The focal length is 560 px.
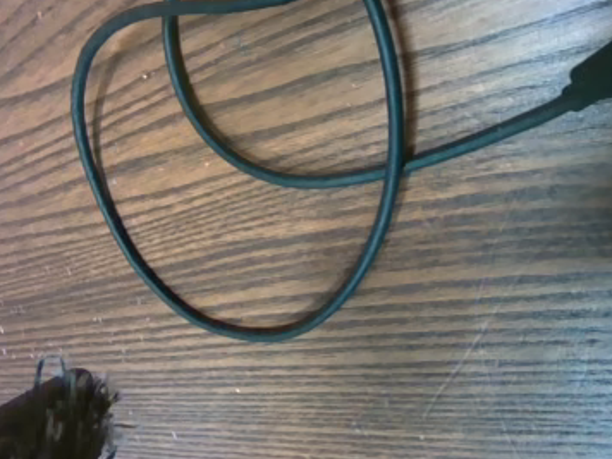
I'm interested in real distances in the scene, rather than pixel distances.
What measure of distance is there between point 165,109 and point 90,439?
9.6cm

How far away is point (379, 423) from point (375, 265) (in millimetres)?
47

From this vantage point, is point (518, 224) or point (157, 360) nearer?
point (518, 224)

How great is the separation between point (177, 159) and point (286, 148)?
3.9cm

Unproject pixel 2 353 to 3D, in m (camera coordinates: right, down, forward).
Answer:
(-0.128, 0.053, 0.263)

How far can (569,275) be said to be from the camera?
112 millimetres

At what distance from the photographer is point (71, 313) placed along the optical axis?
224mm

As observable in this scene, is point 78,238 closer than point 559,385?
No

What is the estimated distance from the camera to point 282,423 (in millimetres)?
176

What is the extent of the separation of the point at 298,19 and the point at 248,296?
0.261 ft

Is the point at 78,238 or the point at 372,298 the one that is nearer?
the point at 372,298

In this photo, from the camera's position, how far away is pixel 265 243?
158 mm

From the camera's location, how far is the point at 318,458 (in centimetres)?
17.2

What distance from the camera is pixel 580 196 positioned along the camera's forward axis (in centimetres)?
10.6

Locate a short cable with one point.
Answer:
[272, 174]

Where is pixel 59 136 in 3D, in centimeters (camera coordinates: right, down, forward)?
(-8.0, -3.1, 19.5)

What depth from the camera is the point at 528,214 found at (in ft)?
0.371

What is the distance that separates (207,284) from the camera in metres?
0.176
